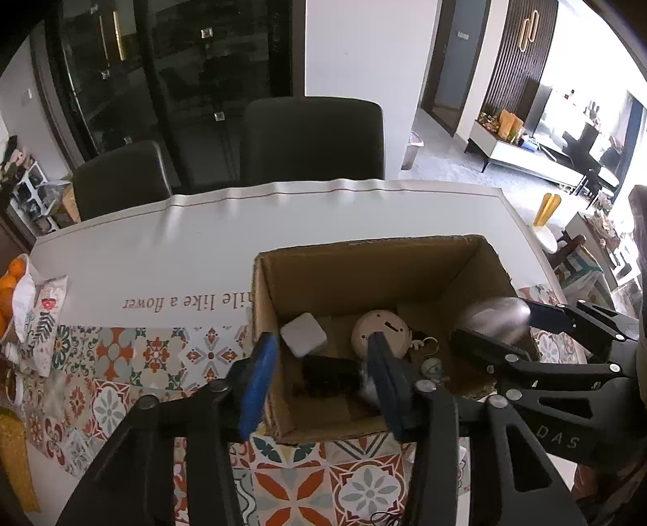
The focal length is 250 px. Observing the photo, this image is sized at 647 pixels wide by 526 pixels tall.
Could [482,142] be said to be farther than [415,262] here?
Yes

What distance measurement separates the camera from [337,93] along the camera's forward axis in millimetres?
1049

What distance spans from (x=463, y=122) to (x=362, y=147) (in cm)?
233.2

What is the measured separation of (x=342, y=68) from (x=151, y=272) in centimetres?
116.6

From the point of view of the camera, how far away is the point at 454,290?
295 mm

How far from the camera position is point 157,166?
461 mm

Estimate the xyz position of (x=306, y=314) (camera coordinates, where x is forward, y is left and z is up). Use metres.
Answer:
(0.294, 0.020, -0.061)

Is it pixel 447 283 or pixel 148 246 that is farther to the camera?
pixel 148 246

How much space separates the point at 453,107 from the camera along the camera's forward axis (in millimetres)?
2430

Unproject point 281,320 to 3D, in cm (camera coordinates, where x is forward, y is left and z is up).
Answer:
(30.7, 5.3, -7.1)

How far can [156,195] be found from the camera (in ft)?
1.617

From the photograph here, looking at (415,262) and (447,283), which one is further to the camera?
(447,283)

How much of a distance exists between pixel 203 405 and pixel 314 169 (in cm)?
64.3

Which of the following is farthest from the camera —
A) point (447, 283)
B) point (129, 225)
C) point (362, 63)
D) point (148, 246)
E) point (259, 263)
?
point (362, 63)

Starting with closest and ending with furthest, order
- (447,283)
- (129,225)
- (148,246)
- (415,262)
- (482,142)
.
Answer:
(415,262)
(447,283)
(148,246)
(129,225)
(482,142)

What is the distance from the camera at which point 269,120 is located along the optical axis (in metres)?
0.560

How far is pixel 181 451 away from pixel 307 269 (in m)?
0.286

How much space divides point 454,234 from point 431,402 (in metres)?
0.444

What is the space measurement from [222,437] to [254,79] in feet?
4.608

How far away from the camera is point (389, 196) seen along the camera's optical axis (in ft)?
1.609

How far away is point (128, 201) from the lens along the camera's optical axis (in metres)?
0.486

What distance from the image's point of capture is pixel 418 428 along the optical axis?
6.3cm

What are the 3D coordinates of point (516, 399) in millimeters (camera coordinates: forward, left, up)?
(64, -74, -51)
